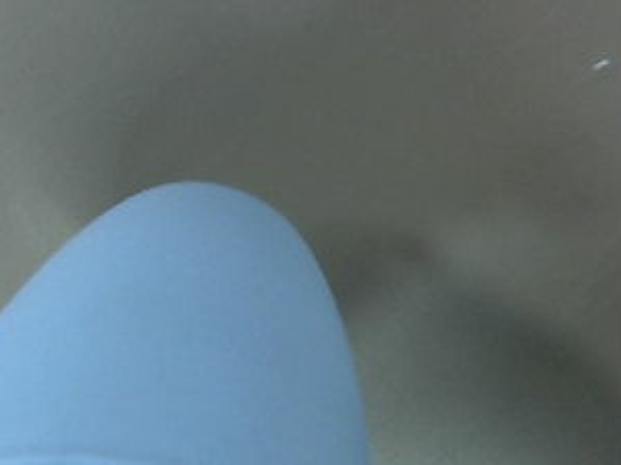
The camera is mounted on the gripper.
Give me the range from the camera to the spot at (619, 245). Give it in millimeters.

248mm

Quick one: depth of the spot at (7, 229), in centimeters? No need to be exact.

26cm

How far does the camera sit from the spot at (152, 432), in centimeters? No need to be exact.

12cm

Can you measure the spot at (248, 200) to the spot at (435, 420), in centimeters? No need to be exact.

9cm

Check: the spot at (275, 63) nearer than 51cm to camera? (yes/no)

yes

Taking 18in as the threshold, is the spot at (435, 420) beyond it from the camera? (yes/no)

no

